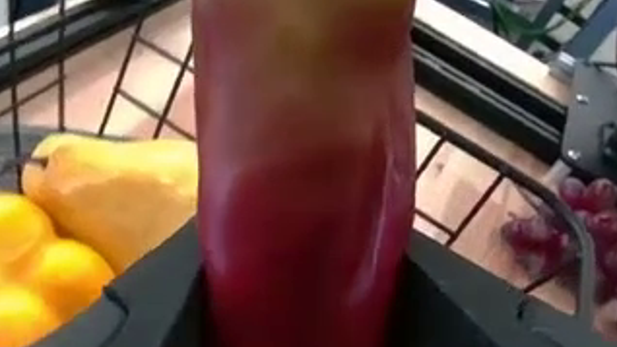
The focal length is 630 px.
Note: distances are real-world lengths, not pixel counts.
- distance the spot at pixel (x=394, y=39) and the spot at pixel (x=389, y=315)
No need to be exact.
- approximately 42 millimetres
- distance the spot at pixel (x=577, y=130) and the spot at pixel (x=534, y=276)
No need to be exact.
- approximately 165 millimetres
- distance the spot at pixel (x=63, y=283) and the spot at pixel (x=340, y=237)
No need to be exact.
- approximately 136 millimetres
